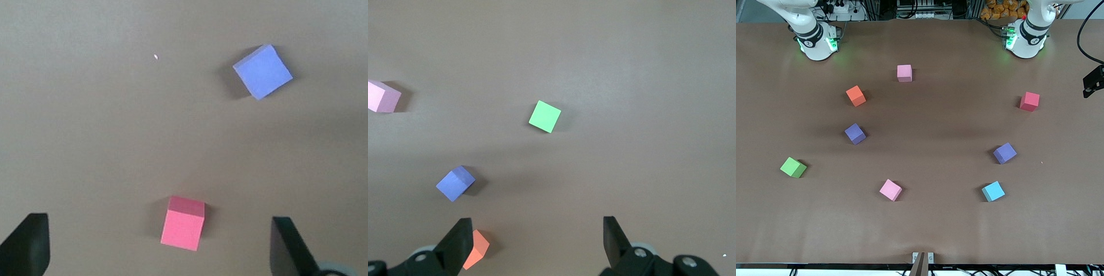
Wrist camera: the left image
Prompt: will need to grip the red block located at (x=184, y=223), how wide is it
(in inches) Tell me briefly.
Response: For the red block located at (x=184, y=223), the width is 2.5 inches.

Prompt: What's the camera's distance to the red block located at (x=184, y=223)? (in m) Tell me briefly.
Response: The camera sees the red block located at (x=184, y=223) at a depth of 0.611 meters.

